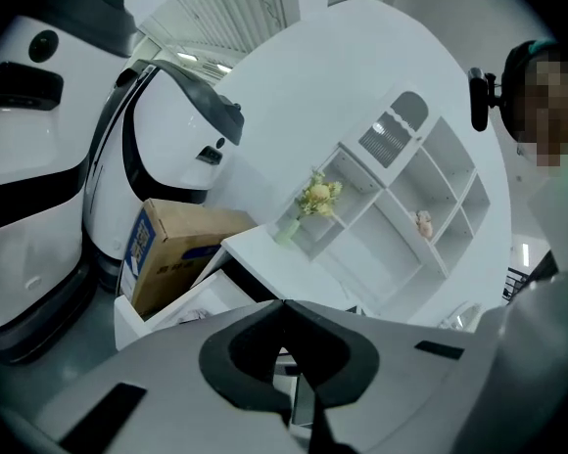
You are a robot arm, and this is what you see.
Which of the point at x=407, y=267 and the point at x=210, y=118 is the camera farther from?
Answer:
the point at x=407, y=267
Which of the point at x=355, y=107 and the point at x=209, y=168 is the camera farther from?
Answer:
the point at x=355, y=107
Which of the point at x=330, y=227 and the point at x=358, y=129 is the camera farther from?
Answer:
the point at x=330, y=227
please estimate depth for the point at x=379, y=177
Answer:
24.0 in
